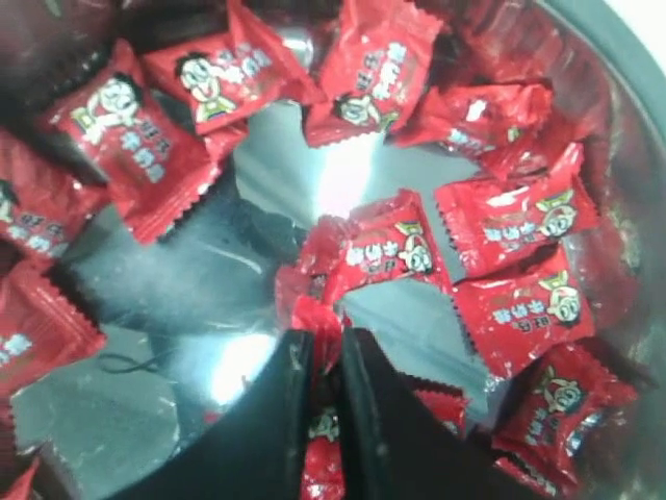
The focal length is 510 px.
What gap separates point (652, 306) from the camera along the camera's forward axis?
147 millimetres

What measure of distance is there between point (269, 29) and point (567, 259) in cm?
10.2

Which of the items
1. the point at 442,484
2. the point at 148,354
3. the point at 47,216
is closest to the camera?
the point at 442,484

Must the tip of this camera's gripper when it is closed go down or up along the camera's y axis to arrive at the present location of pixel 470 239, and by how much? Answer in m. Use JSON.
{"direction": "up", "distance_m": 0.029}

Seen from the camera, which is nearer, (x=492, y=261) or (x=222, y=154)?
(x=222, y=154)

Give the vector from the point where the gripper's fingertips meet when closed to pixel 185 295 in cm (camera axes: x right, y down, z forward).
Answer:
(-3.9, -1.4, 1.9)

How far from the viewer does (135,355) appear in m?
0.139

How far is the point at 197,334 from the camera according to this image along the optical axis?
14.2 centimetres

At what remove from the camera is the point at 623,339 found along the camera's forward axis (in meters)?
0.156

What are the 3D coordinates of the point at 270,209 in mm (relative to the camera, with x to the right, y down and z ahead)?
(-17, -6, 142)

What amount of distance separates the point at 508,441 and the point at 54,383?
131mm

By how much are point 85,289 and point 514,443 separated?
132 mm

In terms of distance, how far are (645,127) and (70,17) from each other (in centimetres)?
12.8

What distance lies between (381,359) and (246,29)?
0.076 metres

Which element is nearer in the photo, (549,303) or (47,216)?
(47,216)

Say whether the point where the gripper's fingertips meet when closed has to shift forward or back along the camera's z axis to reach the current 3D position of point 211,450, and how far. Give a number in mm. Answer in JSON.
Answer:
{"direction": "back", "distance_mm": 51}

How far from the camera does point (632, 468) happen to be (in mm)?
150

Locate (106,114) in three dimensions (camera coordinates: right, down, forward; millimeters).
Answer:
(-48, -25, 110)

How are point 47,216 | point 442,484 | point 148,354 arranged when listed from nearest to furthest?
point 442,484, point 47,216, point 148,354

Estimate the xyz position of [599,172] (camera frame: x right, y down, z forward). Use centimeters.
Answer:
(7.4, -1.6, 14.2)

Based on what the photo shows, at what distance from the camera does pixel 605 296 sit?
0.157m

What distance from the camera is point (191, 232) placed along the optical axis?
0.450 feet

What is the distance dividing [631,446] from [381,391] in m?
0.107

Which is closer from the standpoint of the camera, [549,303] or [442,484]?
[442,484]

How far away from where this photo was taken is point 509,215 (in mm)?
140

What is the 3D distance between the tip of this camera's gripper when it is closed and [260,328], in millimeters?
32

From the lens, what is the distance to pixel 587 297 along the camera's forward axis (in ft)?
0.513
